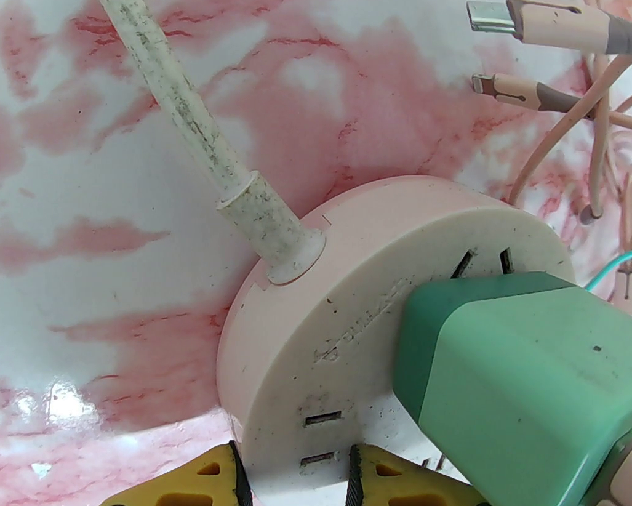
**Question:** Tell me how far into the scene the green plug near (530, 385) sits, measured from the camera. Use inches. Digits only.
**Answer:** 2.0

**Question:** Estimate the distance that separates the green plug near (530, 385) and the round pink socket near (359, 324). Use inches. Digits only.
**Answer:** 1.4

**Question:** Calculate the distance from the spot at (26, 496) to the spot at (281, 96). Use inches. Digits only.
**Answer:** 5.2

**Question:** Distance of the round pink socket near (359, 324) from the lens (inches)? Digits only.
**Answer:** 3.0

